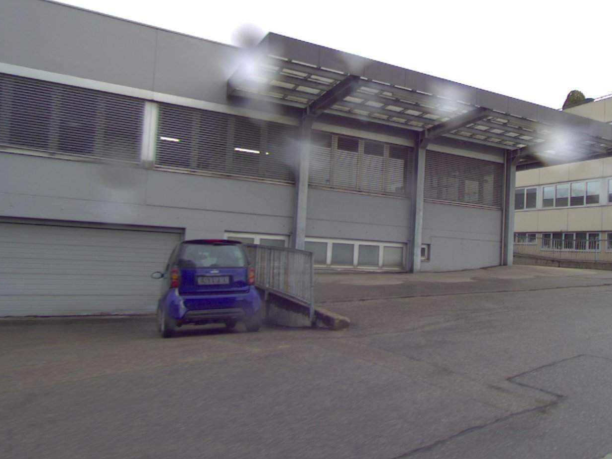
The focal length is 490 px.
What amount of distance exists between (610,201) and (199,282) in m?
28.3

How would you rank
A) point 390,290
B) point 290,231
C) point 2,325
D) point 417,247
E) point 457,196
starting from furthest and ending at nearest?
point 457,196
point 417,247
point 290,231
point 2,325
point 390,290

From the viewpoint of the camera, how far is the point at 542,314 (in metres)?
8.02

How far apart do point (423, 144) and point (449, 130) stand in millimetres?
1367

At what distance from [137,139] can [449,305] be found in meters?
9.79

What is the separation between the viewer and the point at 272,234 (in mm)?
15724

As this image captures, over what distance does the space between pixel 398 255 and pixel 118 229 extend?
918 centimetres

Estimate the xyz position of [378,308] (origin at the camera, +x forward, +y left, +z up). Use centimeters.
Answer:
(896, -135, -140)

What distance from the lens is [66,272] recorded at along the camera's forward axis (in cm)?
1384

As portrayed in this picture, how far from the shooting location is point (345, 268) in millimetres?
16529

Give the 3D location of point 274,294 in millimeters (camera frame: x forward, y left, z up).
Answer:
(10003, 590, -1246)

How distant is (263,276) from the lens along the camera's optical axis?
1063 centimetres

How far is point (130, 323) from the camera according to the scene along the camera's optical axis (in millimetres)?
13674

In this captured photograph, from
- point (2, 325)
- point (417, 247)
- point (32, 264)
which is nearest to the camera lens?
point (2, 325)

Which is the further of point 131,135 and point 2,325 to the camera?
point 131,135

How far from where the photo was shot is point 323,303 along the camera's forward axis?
31.7 feet

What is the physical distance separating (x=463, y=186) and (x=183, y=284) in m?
13.5

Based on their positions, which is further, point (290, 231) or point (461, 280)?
point (290, 231)

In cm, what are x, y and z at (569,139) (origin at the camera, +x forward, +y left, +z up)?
(1678, -950, 314)

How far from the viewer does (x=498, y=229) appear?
19.2 m

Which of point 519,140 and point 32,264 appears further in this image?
point 519,140

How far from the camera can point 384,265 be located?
17.3m

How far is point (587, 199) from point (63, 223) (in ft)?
111
